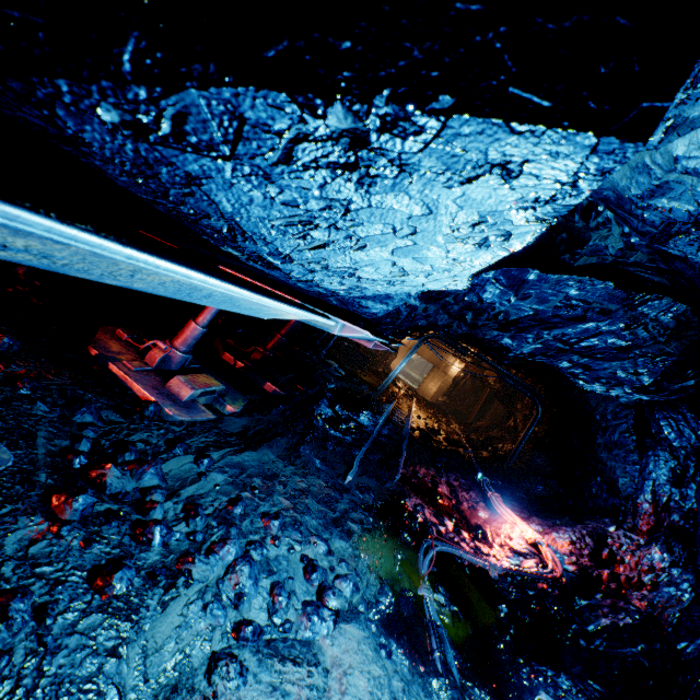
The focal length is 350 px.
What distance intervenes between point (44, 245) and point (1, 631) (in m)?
2.10

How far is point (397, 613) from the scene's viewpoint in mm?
3807

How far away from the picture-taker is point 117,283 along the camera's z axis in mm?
1035

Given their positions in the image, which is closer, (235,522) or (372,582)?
(235,522)

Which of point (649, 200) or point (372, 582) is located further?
point (372, 582)

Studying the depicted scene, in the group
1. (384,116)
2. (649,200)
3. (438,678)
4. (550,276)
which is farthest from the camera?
(550,276)

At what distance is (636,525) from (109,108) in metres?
9.64

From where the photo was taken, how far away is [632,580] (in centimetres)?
577

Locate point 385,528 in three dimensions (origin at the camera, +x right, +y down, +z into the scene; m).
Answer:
(0.53, 2.68, 5.25)

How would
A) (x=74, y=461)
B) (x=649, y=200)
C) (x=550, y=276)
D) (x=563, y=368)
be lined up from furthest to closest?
1. (x=563, y=368)
2. (x=550, y=276)
3. (x=74, y=461)
4. (x=649, y=200)

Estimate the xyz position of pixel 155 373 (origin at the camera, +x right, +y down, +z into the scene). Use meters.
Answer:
(-2.62, 0.32, 4.72)

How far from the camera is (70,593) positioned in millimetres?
2016

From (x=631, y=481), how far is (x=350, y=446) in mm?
6328

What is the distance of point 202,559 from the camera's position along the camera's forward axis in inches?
110

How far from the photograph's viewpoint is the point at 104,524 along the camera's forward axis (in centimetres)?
254

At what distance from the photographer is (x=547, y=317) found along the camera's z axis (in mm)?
4691

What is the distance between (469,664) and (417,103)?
5.07 metres

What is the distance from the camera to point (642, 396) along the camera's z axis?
4.75 m

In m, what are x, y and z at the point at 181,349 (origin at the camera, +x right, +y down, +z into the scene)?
(-2.40, -0.01, 4.96)

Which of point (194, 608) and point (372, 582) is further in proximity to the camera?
point (372, 582)

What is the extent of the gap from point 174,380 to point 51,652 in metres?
3.20

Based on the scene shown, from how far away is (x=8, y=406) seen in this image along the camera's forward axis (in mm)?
2824

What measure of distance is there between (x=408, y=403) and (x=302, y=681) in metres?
15.7
